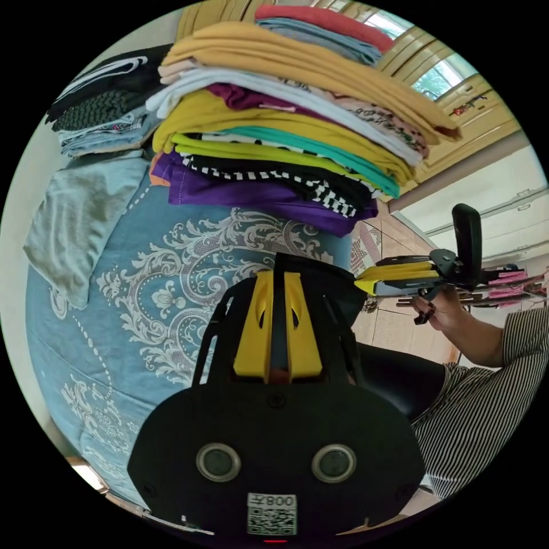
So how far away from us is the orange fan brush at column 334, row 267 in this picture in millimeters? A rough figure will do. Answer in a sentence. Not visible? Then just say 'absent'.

absent

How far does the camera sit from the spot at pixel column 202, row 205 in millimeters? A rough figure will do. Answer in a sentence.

The spot at pixel column 202, row 205 has a depth from the camera of 301 millimetres.

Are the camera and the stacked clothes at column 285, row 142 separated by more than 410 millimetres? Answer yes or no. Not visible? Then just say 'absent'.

No

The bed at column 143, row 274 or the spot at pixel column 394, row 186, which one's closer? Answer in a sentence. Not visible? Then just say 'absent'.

Checking the spot at pixel column 394, row 186 against the bed at column 143, row 274, the one with less depth is the spot at pixel column 394, row 186.

